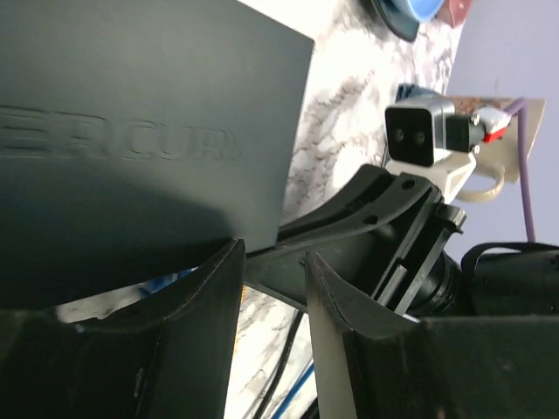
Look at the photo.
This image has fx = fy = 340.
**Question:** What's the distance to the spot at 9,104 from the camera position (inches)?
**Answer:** Approximately 3.0 inches.

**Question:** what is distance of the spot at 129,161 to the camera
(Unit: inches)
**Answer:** The depth is 4.1 inches.

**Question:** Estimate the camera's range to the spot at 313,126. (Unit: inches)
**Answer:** The depth is 9.9 inches.

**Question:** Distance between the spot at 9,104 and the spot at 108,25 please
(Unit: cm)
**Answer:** It comes to 3.1 centimeters.

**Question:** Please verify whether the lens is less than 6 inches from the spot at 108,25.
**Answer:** Yes

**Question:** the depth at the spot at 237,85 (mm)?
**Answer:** 124 millimeters or so.

